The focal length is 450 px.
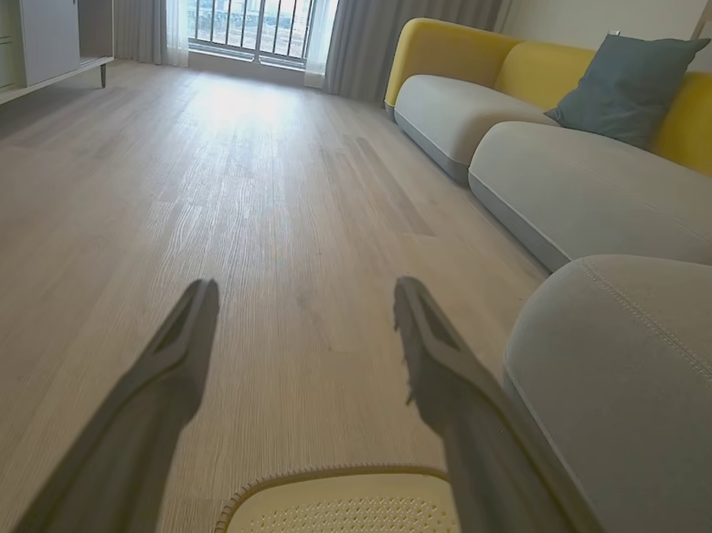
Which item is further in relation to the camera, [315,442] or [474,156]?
[474,156]

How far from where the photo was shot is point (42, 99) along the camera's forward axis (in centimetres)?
183.3

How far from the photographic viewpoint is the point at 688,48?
1598 mm

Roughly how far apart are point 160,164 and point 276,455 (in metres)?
1.19

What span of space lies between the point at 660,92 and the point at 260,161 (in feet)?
4.90

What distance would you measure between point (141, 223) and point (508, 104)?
163.1 centimetres

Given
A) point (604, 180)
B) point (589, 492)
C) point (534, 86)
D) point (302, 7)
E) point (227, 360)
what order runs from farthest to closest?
point (302, 7), point (534, 86), point (604, 180), point (227, 360), point (589, 492)

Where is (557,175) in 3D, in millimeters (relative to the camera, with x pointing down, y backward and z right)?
(-270, -1352, 592)

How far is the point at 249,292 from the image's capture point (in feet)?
3.26

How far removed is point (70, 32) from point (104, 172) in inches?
30.41

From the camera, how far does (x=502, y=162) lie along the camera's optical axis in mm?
1621

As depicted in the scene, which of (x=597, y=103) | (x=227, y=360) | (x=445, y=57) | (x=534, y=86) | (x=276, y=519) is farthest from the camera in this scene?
(x=445, y=57)

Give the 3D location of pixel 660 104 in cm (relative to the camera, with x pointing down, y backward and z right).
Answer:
(-58.9, -165.0, 110.0)

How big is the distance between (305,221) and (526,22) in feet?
8.70

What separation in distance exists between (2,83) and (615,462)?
1.80 metres

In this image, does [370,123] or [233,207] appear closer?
[233,207]

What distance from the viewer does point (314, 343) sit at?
901 mm

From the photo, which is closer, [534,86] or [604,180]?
[604,180]

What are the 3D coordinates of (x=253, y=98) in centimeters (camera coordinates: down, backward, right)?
(-105.4, -269.1, -64.2)

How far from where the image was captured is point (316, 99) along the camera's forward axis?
3.08 m

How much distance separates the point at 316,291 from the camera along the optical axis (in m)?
1.05

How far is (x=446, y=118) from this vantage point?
6.732 ft

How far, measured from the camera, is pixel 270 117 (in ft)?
7.81
